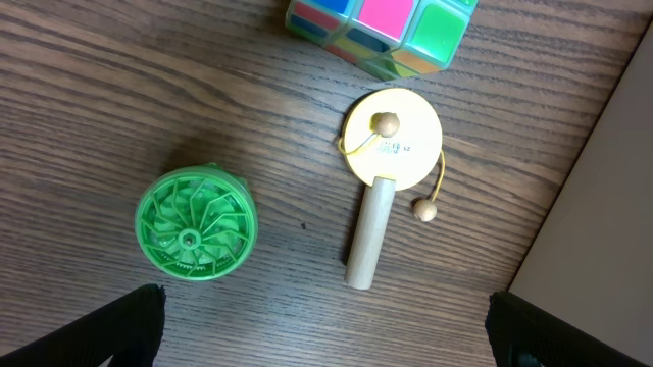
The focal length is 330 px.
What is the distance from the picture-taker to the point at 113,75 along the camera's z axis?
5.70 inches

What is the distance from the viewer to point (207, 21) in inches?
5.72

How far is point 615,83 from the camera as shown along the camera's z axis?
183 mm

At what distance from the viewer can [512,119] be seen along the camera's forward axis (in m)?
0.18

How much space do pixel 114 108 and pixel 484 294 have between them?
225mm

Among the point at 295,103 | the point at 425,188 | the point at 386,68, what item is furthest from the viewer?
the point at 425,188

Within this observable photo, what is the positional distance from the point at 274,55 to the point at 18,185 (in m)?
0.13

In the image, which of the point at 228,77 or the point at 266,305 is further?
the point at 266,305

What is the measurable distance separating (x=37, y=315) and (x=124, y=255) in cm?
5.4

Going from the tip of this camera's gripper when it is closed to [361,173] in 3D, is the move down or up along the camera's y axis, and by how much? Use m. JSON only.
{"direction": "up", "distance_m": 0.039}

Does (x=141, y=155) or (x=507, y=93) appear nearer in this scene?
(x=141, y=155)

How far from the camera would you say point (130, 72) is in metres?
0.14

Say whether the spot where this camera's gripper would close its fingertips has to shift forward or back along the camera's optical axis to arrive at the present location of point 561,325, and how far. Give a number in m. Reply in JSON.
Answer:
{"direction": "back", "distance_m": 0.025}

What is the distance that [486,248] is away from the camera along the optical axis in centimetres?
19.6

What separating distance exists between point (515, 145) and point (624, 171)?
0.05 metres

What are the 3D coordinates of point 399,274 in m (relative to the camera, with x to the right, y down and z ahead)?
(0.041, 0.052, 0.191)

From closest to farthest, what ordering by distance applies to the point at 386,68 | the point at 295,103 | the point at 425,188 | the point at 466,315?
the point at 386,68, the point at 295,103, the point at 425,188, the point at 466,315

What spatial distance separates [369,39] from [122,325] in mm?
107

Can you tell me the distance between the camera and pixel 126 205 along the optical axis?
0.520 feet

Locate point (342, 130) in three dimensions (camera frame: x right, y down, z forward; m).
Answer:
(0.007, -0.027, 0.165)

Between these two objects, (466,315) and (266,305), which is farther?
(466,315)

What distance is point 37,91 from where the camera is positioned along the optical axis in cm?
14.2

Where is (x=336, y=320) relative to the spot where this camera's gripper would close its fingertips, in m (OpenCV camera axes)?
(0.006, 0.045, 0.097)

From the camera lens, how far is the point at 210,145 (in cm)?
15.8

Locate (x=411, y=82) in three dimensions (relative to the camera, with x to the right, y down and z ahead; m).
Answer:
(0.042, -0.051, 0.165)

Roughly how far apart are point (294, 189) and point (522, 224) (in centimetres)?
13.8

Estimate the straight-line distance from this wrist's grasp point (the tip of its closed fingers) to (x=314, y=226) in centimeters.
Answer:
8.2
